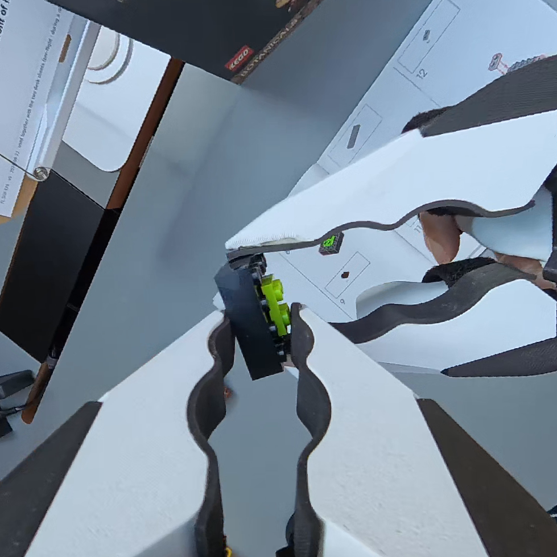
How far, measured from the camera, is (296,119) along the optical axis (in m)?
0.47

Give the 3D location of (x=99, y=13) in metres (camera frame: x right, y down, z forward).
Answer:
(-0.097, -0.136, 0.270)

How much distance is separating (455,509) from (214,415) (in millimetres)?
56

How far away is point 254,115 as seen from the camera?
48.4cm

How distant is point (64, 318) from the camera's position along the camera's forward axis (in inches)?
24.34

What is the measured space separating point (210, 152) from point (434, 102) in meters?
0.22

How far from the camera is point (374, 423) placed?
8.6 cm

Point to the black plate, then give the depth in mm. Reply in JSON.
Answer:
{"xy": [248, 328], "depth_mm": 129}

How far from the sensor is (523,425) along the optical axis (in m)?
0.46

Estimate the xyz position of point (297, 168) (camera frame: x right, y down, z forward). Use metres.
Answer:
(0.017, -0.102, 0.481)

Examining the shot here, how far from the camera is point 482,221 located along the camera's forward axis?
179mm

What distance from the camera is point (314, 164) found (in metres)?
0.47

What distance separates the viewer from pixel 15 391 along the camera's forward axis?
0.61m
